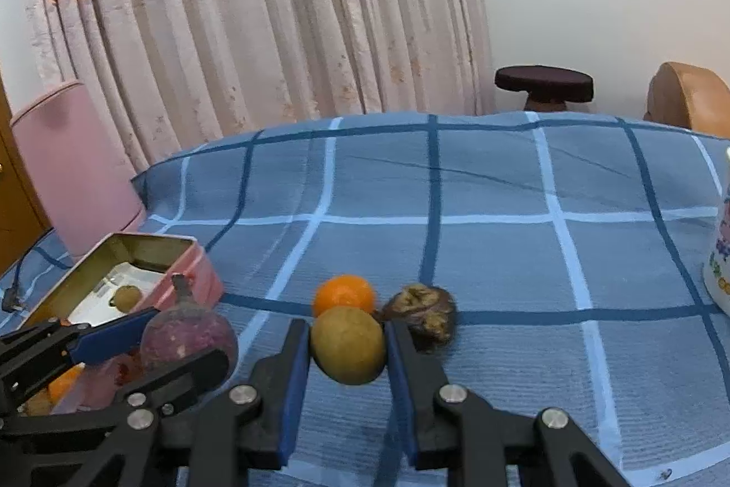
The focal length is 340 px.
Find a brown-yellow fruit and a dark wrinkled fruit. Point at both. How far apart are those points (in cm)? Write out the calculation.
Brown-yellow fruit: pixel (348, 345), depth ≈ 10.6 cm
Dark wrinkled fruit: pixel (424, 308), depth ≈ 17.2 cm
Offset across the image ≈ 4.0 cm
Depth offset = 17.2 - 10.6 = 6.6 cm
Distance = sqrt(offset across the image^2 + depth offset^2) = sqrt(4.0^2 + 6.6^2) = 7.7 cm
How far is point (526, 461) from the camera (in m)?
0.062
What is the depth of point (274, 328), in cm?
21.2
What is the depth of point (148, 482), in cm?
4.9
